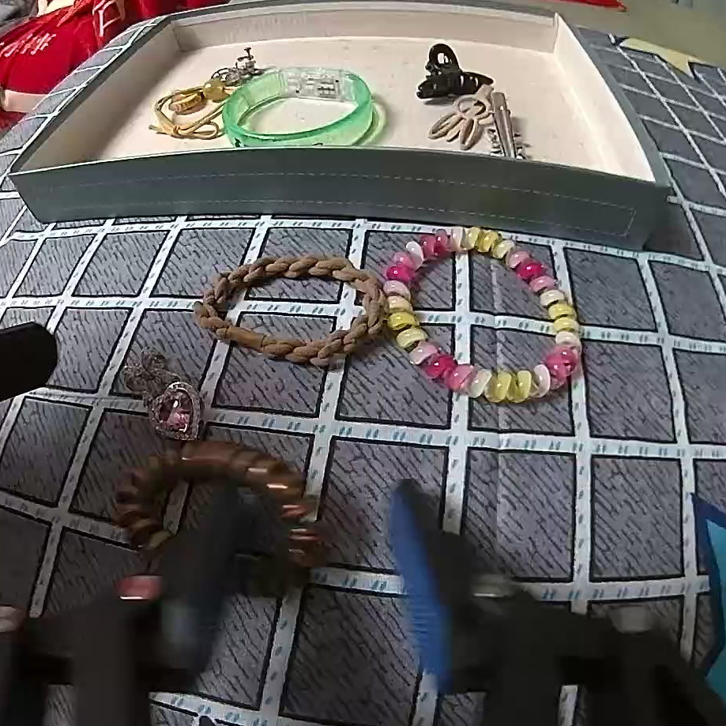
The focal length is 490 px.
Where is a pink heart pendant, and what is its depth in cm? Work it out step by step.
Position in the image: (174, 413)
Opposite edges: (170, 438), (180, 381)
Apparent size = √((180 - 170)² + (438 - 381)²) = 58 px
True size ≈ 1.8 cm
Depth = focal length × true size / apparent size = 490 × 1.8 / 58 = 15.2 cm
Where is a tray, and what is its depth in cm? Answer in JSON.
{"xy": [592, 178], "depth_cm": 14.0}
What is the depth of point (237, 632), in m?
0.116
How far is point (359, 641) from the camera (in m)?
0.111
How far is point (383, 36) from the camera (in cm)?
28.2
